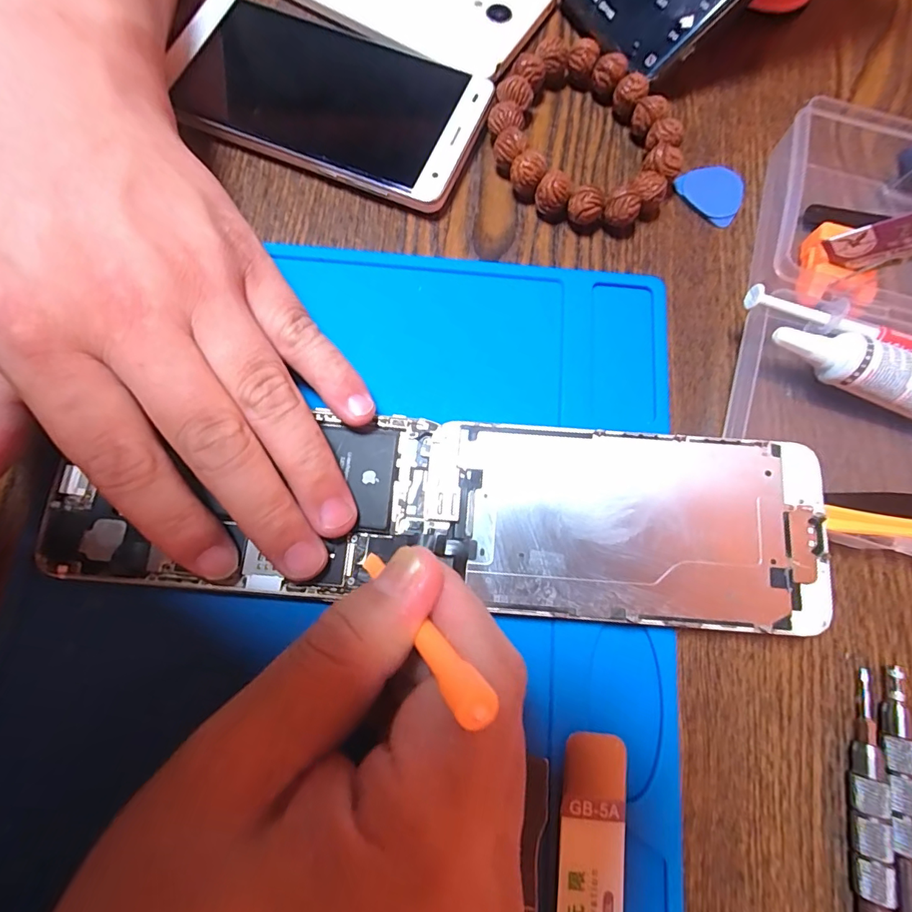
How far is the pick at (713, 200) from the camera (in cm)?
20.9
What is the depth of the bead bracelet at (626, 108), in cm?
20.6
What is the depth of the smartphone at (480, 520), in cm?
16.4
